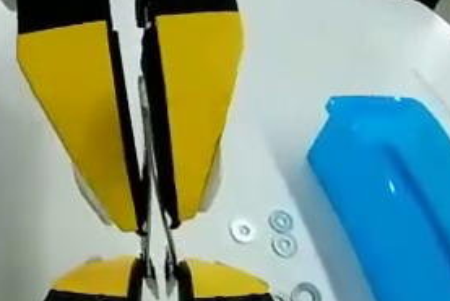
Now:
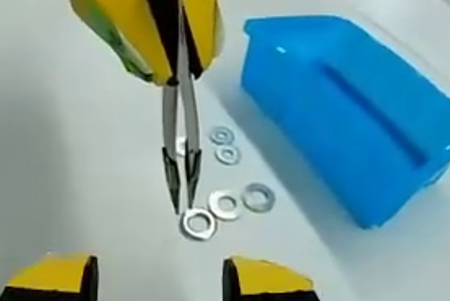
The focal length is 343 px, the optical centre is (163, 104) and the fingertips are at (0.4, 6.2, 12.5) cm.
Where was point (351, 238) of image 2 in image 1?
out of view
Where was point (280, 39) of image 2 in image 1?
[355, 118]
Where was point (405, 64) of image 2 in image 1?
out of view
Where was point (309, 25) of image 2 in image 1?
[385, 106]
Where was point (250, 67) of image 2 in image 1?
[320, 144]
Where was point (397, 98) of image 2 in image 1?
out of view
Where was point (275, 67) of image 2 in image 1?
[344, 147]
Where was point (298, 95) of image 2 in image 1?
[361, 183]
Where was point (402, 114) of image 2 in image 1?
out of view
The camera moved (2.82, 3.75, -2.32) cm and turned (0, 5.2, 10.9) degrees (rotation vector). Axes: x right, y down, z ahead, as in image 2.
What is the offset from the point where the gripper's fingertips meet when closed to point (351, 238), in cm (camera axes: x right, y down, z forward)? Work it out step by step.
Same point in image 1: out of view, so can't triangulate
Depth by eye ≈ 16.2 cm
Right of the camera ≈ 10.6 cm
Down from the camera ≈ 7.6 cm
From the fingertips = (right, down, depth) - fingertips = (10.6, 7.6, 16.2) - (0.4, 6.2, 12.5) = (10.2, 1.4, 3.7) cm
Between the fingers? no
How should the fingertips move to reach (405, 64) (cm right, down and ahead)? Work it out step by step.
Same point in image 1: out of view, so can't triangulate
Depth by eye ≈ 22.5 cm
Right of the camera ≈ 19.5 cm
Down from the camera ≈ -3.2 cm
From the fingertips = (right, down, depth) - fingertips = (19.5, -3.2, 22.5) - (0.4, 6.2, 12.5) = (19.1, -9.4, 10.0) cm
Between the fingers? no
